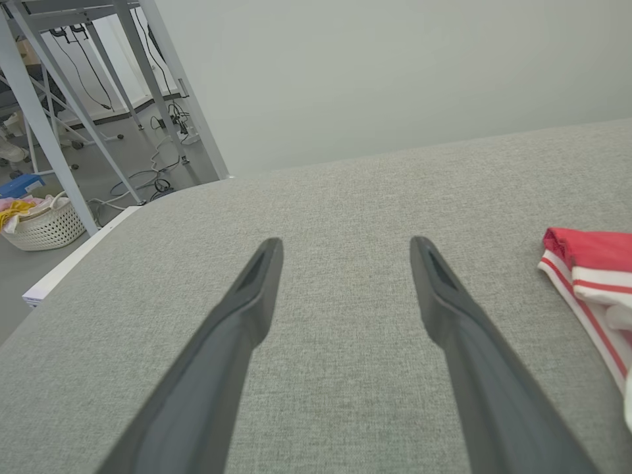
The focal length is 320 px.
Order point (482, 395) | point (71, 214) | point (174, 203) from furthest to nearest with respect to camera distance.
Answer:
point (71, 214), point (174, 203), point (482, 395)

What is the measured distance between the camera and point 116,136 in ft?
7.412

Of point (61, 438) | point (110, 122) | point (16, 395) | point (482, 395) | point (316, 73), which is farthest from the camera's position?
point (110, 122)

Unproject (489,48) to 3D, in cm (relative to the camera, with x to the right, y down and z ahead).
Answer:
(28.6, -31.2, 49.6)

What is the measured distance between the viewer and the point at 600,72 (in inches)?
19.27

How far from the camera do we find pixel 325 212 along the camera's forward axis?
30.0cm

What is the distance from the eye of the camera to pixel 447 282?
0.083 m

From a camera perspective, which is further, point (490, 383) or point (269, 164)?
point (269, 164)

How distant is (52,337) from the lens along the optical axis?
0.275 metres

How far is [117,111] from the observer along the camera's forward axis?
7.852 ft

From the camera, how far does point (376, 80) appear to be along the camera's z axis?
0.555m

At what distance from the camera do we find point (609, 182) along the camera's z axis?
238 millimetres

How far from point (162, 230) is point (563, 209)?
0.385 meters

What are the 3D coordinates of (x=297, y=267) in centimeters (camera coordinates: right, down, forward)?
(-1.4, 2.4, 25.2)

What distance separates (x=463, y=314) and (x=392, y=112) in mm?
585

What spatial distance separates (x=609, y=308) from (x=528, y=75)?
1.702 feet

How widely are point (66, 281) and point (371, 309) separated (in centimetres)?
34.6

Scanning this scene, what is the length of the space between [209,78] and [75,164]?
6.316 ft

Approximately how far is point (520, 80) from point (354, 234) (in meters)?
0.490

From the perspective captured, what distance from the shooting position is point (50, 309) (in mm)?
314

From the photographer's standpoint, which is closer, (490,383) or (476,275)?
(490,383)

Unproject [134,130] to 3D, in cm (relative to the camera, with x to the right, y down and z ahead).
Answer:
(-130.0, -76.6, 231.9)

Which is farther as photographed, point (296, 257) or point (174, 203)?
point (174, 203)
